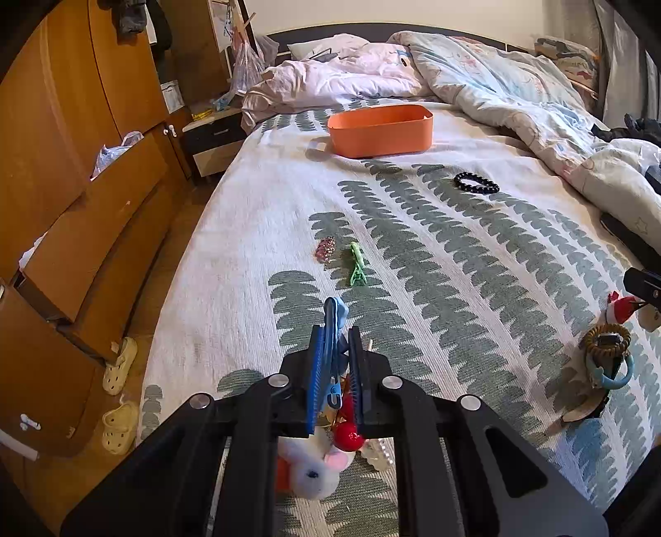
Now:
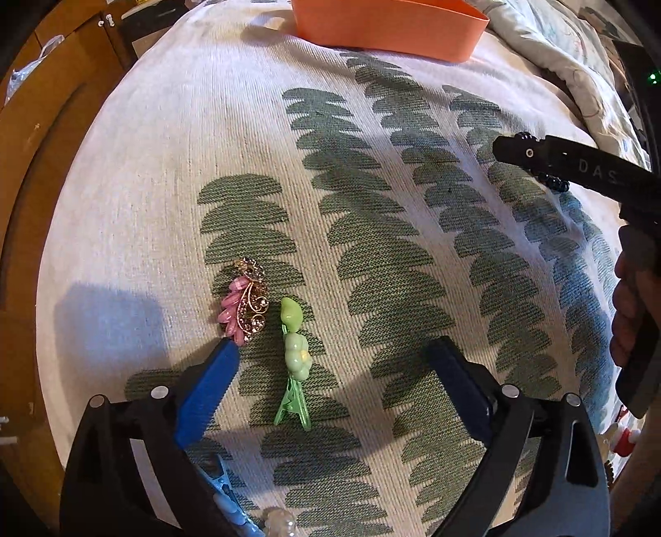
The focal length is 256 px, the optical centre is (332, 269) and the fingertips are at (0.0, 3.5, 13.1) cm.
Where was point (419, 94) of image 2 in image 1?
[401, 173]
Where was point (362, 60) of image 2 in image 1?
[372, 163]
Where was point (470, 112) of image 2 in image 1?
[428, 173]
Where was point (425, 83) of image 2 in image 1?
[402, 166]
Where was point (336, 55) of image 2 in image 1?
[359, 162]
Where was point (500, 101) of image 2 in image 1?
[448, 162]
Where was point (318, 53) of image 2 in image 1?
[350, 162]
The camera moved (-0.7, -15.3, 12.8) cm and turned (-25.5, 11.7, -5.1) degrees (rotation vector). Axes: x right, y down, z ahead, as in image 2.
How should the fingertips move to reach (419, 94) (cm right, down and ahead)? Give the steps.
Match in image 1: (401, 173)
Lens distortion: too large to triangulate
Depth ~ 15.1 cm
Right of the camera ~ 6.6 cm
Down from the camera ~ -13.2 cm
Offset = (right, down, depth) - fingertips = (6.6, -13.2, 15.1) - (0.0, 3.5, 13.1) = (6.6, -16.7, 2.0) cm
Between the fingers? no
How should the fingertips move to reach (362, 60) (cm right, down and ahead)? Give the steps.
Match in image 1: (372, 163)
Lens distortion: too large to triangulate
Depth ~ 15.4 cm
Right of the camera ~ 2.5 cm
Down from the camera ~ -16.8 cm
Offset = (right, down, depth) - fingertips = (2.5, -16.8, 15.4) - (0.0, 3.5, 13.1) = (2.5, -20.3, 2.3) cm
Between the fingers? no
